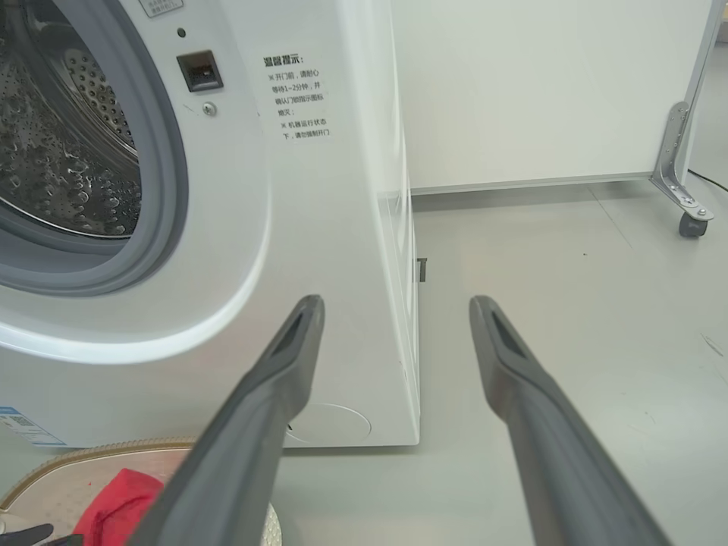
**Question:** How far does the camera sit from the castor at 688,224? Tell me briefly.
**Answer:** 70.1 cm or so.

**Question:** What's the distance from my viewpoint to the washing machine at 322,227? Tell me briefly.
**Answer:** About 25.3 cm.

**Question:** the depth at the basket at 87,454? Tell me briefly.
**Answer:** Roughly 38.6 cm.

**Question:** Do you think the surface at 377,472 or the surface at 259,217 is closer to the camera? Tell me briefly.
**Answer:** Going with the surface at 259,217.

